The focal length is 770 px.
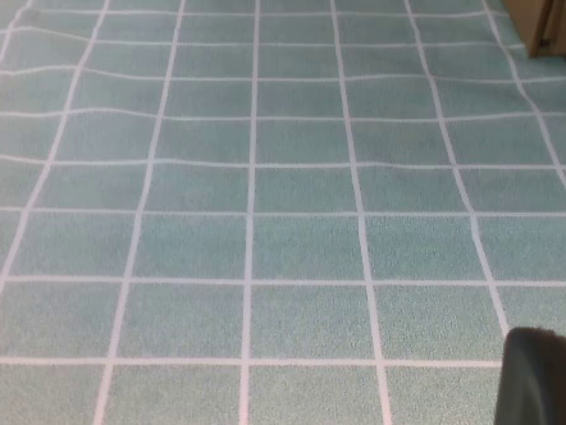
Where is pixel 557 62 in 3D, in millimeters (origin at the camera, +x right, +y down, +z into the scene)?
(156, -85, 448)

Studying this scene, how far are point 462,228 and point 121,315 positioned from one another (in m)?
0.148

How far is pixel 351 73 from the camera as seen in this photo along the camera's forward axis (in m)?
0.434

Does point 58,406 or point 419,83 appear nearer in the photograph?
point 58,406

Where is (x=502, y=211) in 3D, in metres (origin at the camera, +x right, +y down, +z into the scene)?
(0.096, 0.000, 0.343)

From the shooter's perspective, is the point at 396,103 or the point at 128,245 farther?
the point at 396,103

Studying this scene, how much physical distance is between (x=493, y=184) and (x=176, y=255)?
14.9cm

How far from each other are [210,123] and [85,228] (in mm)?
95

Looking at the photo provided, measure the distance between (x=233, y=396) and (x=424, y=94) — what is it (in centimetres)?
22.1

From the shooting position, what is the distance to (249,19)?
1.579 feet

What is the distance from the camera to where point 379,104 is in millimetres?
410

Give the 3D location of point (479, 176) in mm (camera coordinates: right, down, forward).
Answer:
(91, -17, 363)

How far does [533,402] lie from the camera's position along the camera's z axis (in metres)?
0.098

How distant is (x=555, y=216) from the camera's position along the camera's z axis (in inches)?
13.43

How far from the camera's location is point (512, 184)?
358mm

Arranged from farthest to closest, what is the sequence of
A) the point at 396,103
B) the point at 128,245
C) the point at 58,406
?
the point at 396,103, the point at 128,245, the point at 58,406

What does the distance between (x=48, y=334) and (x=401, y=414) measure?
129mm

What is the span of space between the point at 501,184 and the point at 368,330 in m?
0.113

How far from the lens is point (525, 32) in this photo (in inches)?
17.91

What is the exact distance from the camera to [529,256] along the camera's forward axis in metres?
0.321

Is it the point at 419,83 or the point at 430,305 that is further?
the point at 419,83

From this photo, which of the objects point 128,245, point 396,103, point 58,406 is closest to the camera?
point 58,406

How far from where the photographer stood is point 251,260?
315 mm
